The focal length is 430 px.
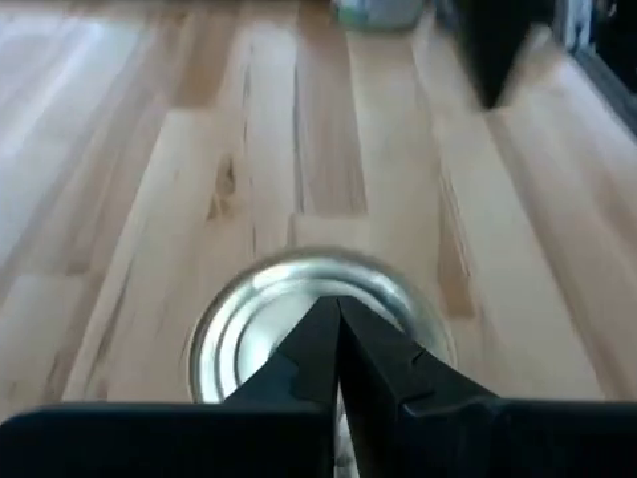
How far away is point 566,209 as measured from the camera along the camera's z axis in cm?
24.6

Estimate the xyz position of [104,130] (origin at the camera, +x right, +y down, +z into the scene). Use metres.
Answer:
(-0.143, -0.072, 0.281)

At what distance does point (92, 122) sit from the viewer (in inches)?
11.27

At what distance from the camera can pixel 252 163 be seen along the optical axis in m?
0.26

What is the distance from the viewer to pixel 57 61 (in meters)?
0.34

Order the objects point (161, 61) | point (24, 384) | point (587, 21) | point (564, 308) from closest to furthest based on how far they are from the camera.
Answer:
point (24, 384), point (564, 308), point (161, 61), point (587, 21)

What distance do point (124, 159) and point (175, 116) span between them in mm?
53

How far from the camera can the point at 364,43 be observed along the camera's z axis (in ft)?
1.21

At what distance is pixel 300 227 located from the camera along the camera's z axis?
0.23 m

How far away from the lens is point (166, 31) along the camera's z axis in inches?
14.83

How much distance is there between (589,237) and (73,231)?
275mm

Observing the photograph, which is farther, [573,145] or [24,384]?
[573,145]

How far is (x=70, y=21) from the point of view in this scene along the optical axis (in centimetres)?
38.5

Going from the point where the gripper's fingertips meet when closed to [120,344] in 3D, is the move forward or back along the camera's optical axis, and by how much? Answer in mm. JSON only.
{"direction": "forward", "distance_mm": 73}

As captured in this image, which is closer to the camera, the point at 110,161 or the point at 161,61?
the point at 110,161

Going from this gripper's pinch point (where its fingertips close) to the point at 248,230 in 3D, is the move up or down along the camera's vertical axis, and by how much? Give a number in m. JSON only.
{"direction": "up", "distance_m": 0.025}

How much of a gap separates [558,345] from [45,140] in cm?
31.5

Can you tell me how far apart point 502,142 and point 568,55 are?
0.15 meters

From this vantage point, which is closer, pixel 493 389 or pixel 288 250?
pixel 493 389

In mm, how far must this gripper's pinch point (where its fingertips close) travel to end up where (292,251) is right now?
113

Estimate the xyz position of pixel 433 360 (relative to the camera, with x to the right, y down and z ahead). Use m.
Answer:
(0.019, 0.020, 0.071)

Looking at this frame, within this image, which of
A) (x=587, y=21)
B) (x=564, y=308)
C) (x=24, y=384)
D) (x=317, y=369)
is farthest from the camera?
(x=587, y=21)

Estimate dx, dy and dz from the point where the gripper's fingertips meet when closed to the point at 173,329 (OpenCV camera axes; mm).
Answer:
(-70, 20, 79)

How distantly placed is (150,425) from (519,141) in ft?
0.98

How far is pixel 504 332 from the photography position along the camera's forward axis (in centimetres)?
19.4

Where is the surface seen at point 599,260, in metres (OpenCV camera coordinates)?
(0.142, 0.011, 0.222)

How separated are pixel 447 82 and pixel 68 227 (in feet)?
0.91
